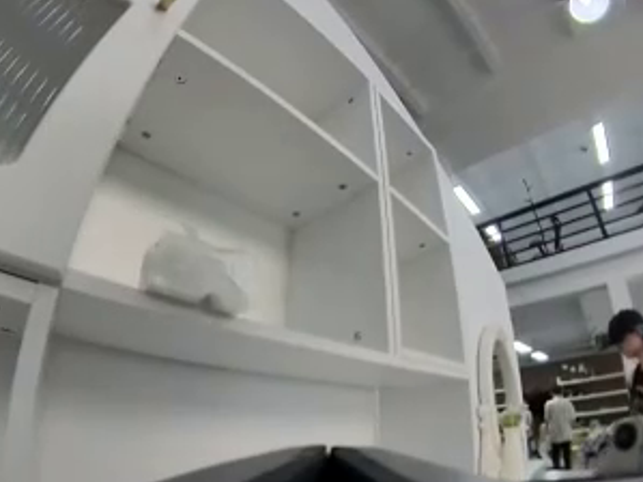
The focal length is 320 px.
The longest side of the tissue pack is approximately 8 cm.
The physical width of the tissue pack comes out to 5 cm.
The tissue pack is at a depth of 25 cm.
